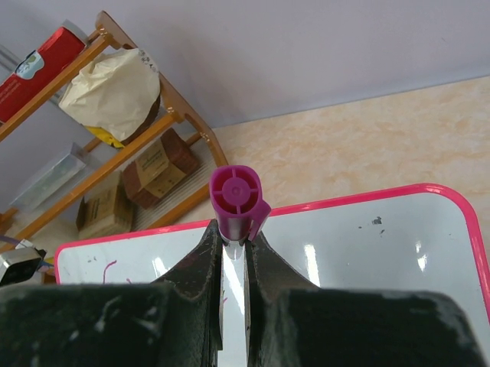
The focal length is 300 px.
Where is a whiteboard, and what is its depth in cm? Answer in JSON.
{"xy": [410, 237], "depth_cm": 18.9}
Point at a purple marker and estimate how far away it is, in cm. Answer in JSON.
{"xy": [242, 212], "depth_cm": 7.3}
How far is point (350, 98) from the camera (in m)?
0.525
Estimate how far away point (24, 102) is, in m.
0.469
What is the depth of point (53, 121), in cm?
78.5
